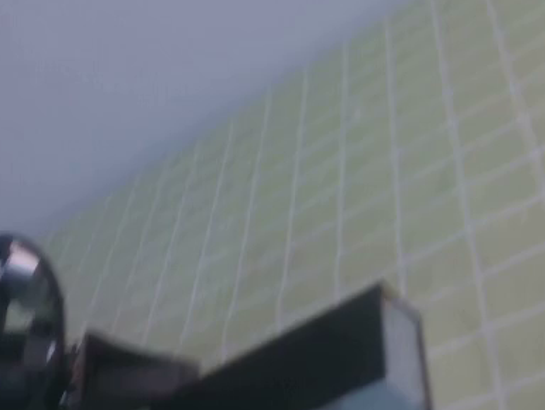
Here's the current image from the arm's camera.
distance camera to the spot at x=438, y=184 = 548 mm
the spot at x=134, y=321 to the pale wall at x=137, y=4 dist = 300 mm
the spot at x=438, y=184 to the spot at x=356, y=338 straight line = 156 mm
